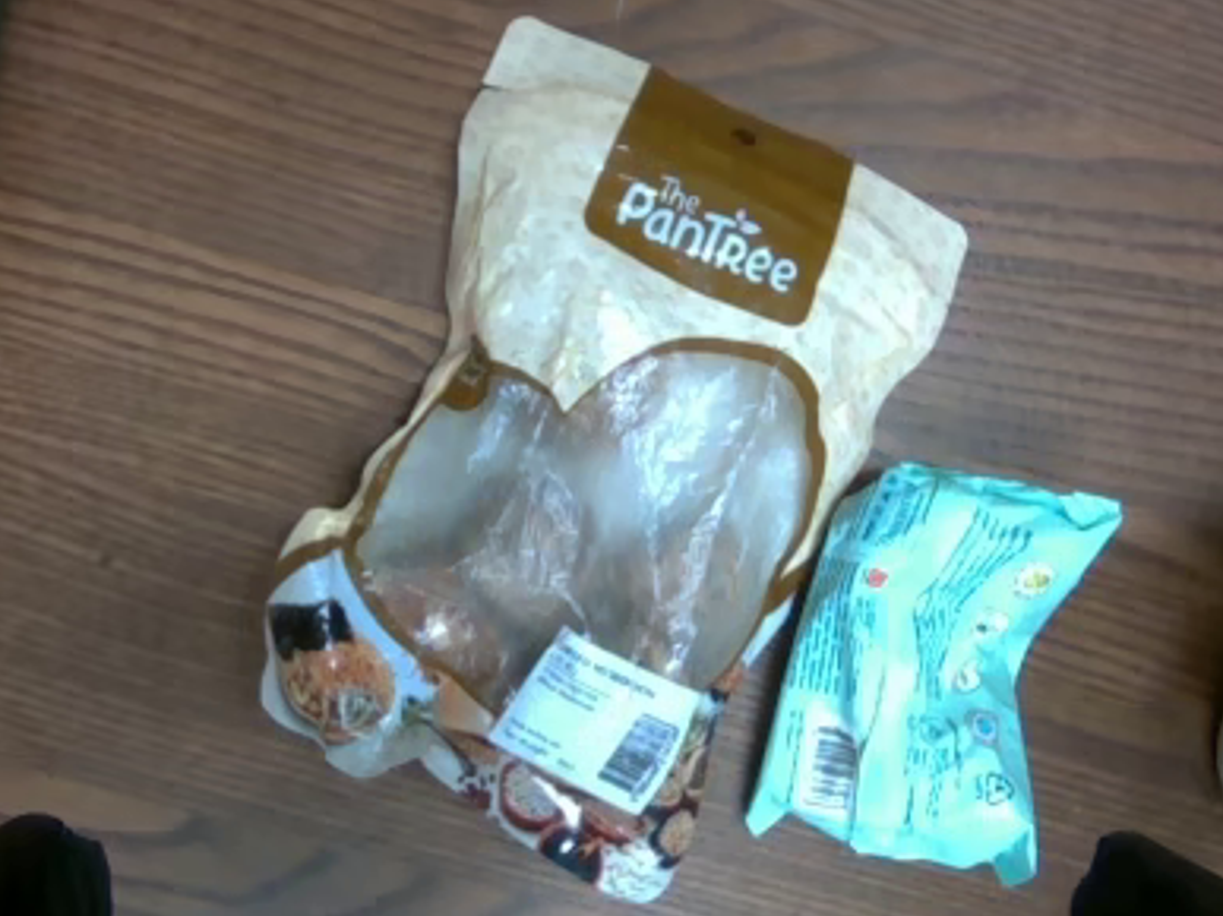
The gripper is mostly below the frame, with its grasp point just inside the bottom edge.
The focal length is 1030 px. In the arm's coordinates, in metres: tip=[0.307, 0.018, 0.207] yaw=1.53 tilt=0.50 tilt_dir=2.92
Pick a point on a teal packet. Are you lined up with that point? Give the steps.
Teal packet: at (962, 554)
Going straight down, the gripper lands at: (513, 663)
Error right in the image ~ 0.125 m
Error up in the image ~ 0.030 m
Image right, in the arm's axes = (cos(yaw), sin(yaw)) = (cos(1.53), sin(1.53)) = (0.041, 0.999)
Image up, in the arm's axes = (-sin(yaw), cos(yaw)) = (-0.999, 0.041)
Move = error right * image right + error up * image up = 0.125 * (0.041, 0.999) + 0.030 * (-0.999, 0.041) = (-0.025, 0.126) m
Goal = tip + move = (0.307, 0.018) + (-0.025, 0.126) = (0.282, 0.144) m
Length of the move = sqrt((-0.025)**2 + 0.126**2) = 0.128 m
Lined up (within 0.02 m)? 0.128 >= 0.02, so no
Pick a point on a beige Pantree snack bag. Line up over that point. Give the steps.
Beige Pantree snack bag: at (526, 608)
Going straight down, the gripper lands at: (513, 663)
Error right in the image ~ 0.003 m
Error up in the image ~ 0.015 m
Image right, in the arm's axes = (cos(yaw), sin(yaw)) = (cos(1.53), sin(1.53)) = (0.041, 0.999)
Image up, in the arm's axes = (-sin(yaw), cos(yaw)) = (-0.999, 0.041)
Move = error right * image right + error up * image up = 0.003 * (0.041, 0.999) + 0.015 * (-0.999, 0.041) = (-0.015, 0.004) m
Goal = tip + move = (0.307, 0.018) + (-0.015, 0.004) = (0.292, 0.022) m
Length of the move = sqrt((-0.015)**2 + 0.004**2) = 0.016 m
Lined up already (within 0.02 m)? 0.016 < 0.02, so yes
